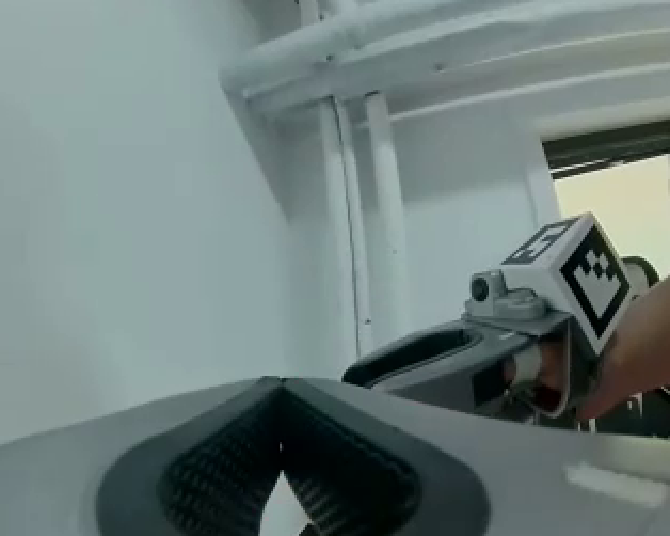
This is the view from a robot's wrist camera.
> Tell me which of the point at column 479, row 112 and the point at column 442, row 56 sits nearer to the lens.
The point at column 442, row 56.
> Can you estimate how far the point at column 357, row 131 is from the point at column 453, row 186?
47 centimetres.
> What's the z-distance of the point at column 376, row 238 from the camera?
129 centimetres.
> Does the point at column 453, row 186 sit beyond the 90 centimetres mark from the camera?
Yes.
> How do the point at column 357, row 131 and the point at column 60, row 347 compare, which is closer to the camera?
The point at column 60, row 347.
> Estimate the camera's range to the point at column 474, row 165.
125 centimetres.
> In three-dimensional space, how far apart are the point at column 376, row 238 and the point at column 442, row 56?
72 centimetres.
